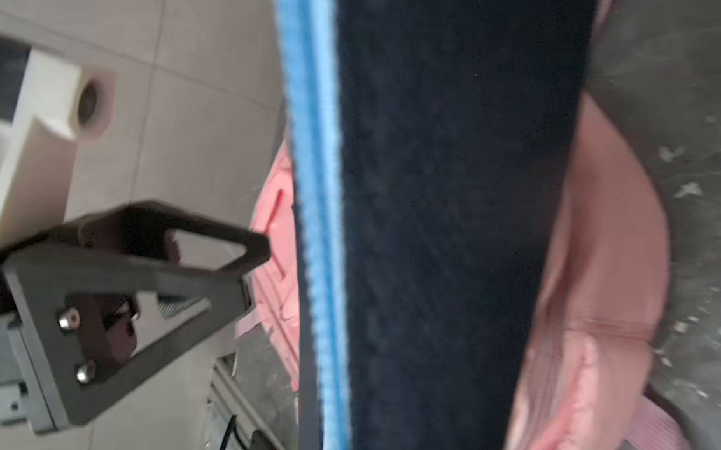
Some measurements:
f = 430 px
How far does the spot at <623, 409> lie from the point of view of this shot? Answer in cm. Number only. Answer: 20.6
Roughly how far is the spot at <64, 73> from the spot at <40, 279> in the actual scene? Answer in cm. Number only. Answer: 8.3
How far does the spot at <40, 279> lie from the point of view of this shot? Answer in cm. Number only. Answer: 16.2
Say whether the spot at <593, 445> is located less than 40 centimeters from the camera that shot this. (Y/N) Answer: Y
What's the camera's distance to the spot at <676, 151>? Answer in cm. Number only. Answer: 23.7
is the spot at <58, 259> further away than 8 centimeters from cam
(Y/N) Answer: Y
